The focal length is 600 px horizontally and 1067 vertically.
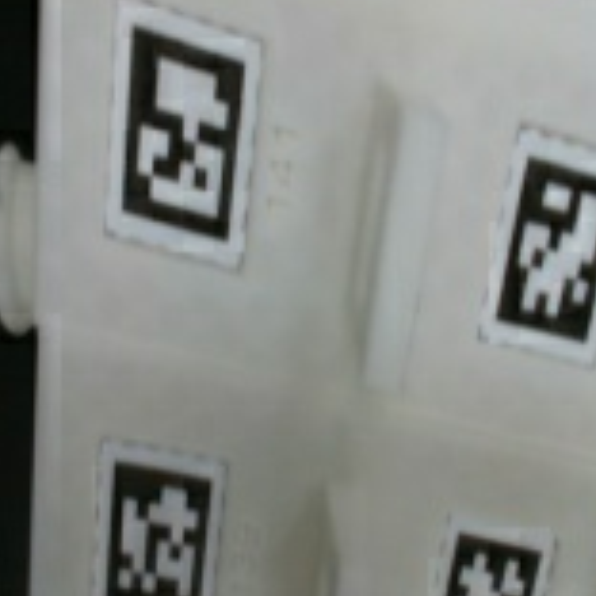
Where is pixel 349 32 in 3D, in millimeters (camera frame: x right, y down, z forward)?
(9, -26, 107)

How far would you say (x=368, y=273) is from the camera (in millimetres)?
106

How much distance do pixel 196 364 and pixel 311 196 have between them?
0.029 meters

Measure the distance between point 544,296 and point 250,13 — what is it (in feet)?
0.220

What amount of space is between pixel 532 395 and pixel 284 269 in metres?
0.055

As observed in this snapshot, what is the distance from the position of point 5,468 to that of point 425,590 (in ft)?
0.416

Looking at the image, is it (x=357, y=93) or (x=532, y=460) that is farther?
(x=532, y=460)

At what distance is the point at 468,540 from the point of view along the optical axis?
0.134m

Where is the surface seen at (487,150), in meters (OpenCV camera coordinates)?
(0.036, -0.016, 0.115)

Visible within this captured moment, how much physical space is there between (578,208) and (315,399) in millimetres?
56

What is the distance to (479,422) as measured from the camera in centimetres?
12.8

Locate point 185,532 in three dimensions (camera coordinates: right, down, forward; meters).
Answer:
(-0.024, 0.028, 0.126)

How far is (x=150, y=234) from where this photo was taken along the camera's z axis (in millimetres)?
111

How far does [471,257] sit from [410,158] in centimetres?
3.2

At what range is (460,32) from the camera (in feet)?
0.359

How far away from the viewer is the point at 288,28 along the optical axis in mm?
106

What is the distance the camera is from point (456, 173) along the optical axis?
11.5cm

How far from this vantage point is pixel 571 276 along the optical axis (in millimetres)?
123

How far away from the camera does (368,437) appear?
125 millimetres

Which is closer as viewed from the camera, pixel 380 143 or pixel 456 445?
pixel 380 143

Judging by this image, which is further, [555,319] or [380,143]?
[555,319]
